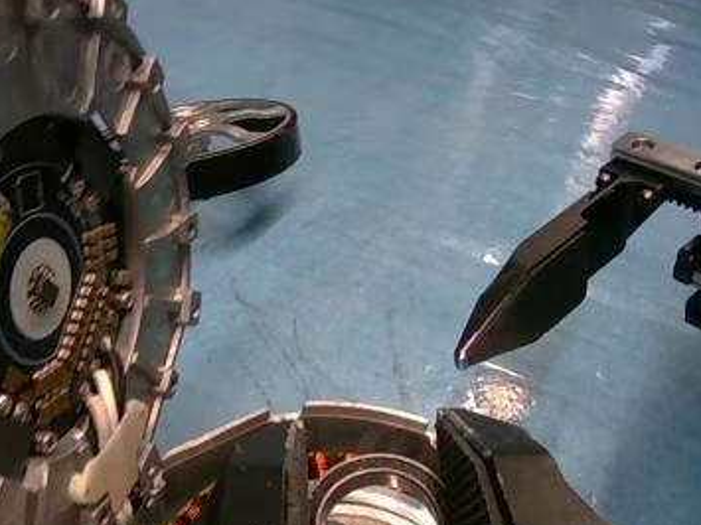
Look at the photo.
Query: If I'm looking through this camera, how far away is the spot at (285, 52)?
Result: 45.3 cm.
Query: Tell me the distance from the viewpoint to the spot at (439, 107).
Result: 42.4 cm.
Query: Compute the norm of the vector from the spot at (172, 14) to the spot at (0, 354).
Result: 40.6 cm.
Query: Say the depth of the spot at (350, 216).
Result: 31.1 cm.
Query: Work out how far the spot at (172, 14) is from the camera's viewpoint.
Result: 47.9 cm.
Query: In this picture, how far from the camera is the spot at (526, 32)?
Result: 56.8 cm.
